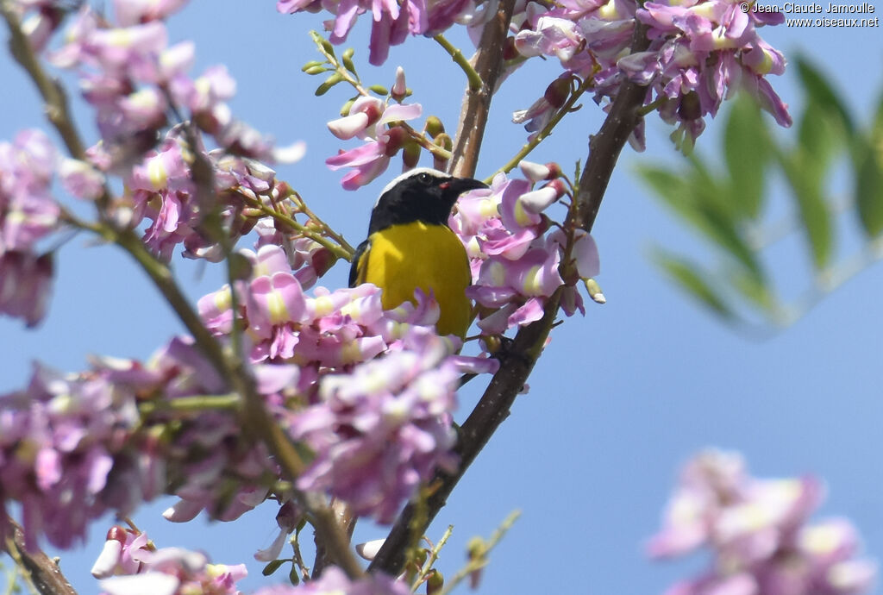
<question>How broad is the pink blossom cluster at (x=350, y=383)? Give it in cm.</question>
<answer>5.2 cm or so.</answer>
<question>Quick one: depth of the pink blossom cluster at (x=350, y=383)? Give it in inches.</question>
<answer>16.9 in from the camera.</answer>
